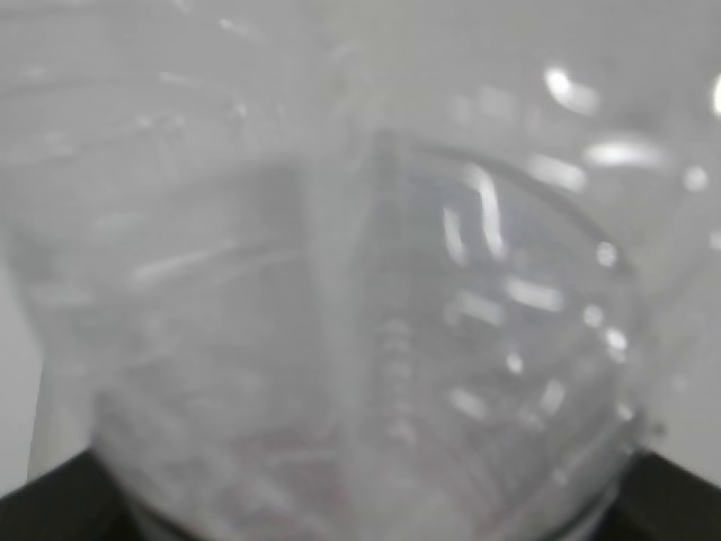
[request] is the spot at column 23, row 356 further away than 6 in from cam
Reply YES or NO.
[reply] YES
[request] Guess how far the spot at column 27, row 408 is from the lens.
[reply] 14.3 in
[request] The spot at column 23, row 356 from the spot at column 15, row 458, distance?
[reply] 2.5 in
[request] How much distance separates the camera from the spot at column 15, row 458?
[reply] 13.7 in
